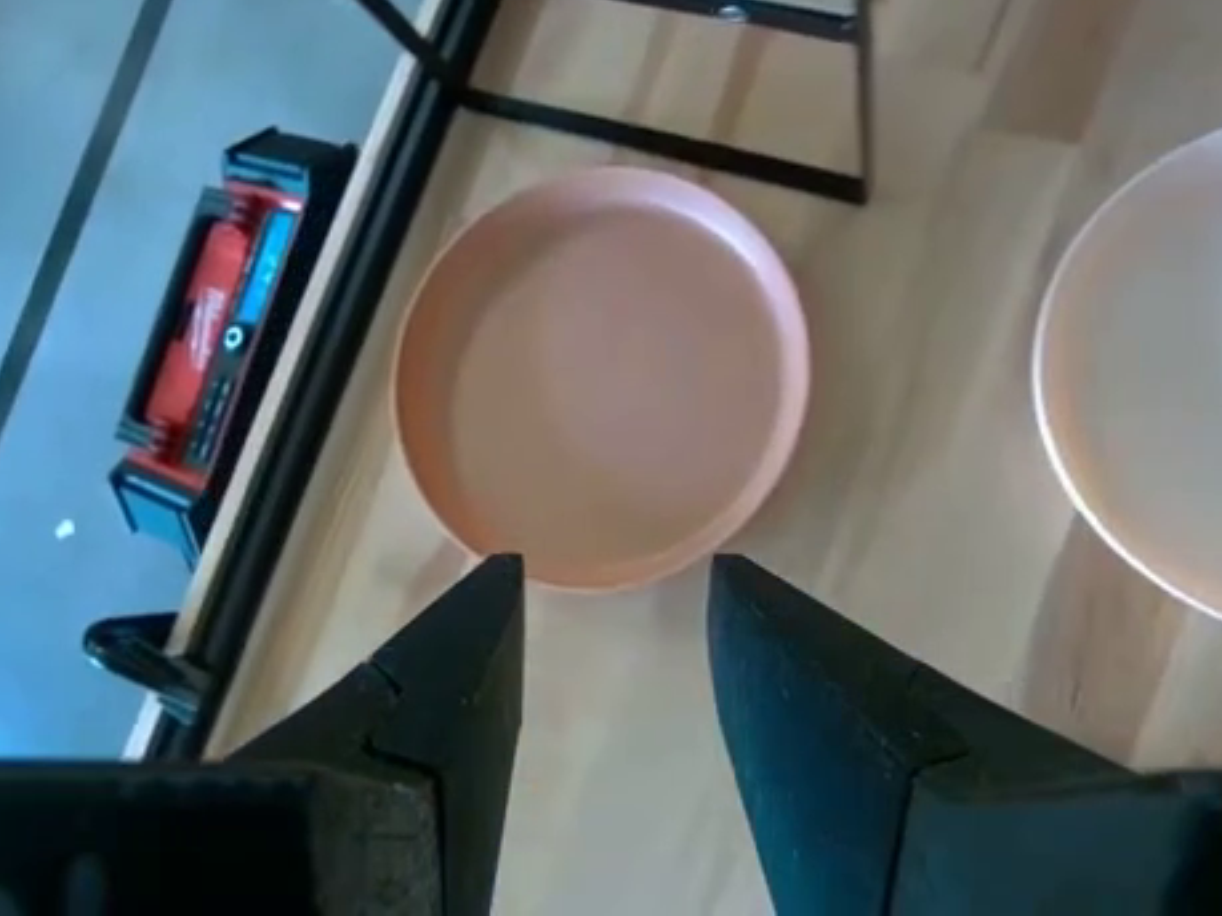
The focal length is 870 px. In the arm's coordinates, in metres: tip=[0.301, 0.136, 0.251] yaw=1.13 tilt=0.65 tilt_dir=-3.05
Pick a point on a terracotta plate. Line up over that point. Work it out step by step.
Terracotta plate: at (605, 355)
Going straight down, the gripper lands at: (808, 608)
Offset right in the picture: about -0.080 m
Offset up in the picture: about 0.114 m
Picture right, in the arm's axes = (cos(yaw), sin(yaw)) = (cos(1.13), sin(1.13)) = (0.427, 0.904)
Picture up, in the arm's axes = (-sin(yaw), cos(yaw)) = (-0.904, 0.427)
Move = offset right * picture right + offset up * picture up = -0.080 * (0.427, 0.904) + 0.114 * (-0.904, 0.427) = (-0.137, -0.024) m
New position = tip + move = (0.301, 0.136) + (-0.137, -0.024) = (0.164, 0.112) m
Length of the move = sqrt((-0.137)^2 + (-0.024)^2) = 0.139 m
Lined up before moving (within 0.02 m)? 0.139 >= 0.02, so no
